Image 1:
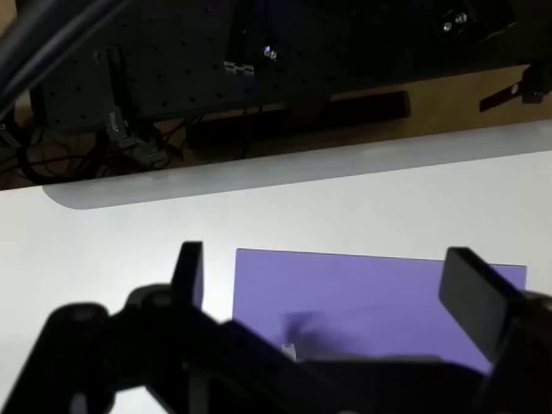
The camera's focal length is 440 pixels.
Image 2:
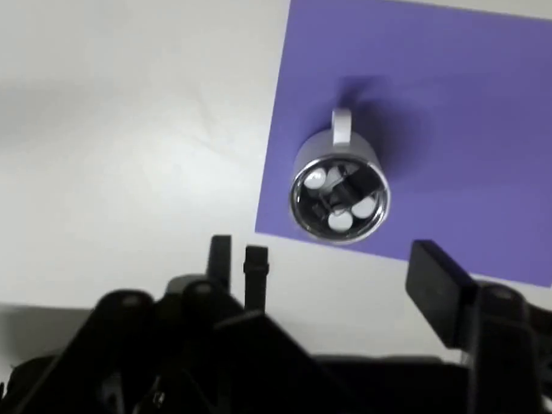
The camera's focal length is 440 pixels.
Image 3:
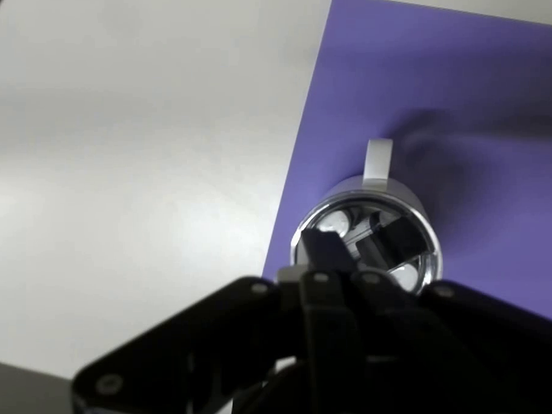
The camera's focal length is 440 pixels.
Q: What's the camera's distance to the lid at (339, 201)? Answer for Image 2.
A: 39.9 cm
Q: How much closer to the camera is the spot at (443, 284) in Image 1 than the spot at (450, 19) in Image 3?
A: 15.8 cm
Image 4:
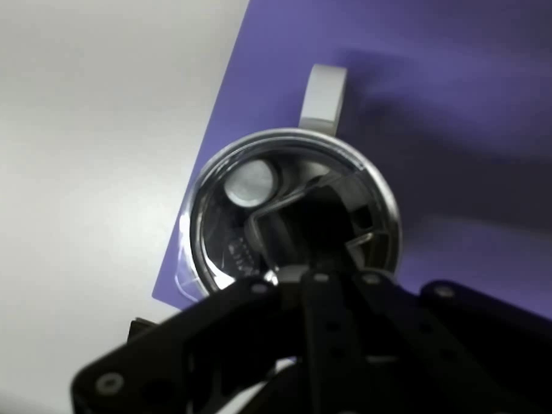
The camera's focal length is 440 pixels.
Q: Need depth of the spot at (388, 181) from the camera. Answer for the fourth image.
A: 26.5 cm
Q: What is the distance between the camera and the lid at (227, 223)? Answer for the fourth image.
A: 18.6 cm
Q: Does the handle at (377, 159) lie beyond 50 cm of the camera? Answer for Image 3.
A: No
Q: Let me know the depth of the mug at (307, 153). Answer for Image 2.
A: 40.9 cm
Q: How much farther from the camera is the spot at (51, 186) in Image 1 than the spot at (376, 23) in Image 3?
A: 17.7 cm
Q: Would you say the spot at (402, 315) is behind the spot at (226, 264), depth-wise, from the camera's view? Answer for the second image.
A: Yes
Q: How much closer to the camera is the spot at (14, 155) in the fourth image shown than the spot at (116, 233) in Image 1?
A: 21.4 cm
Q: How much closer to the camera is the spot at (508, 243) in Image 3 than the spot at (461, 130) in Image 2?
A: 11.6 cm
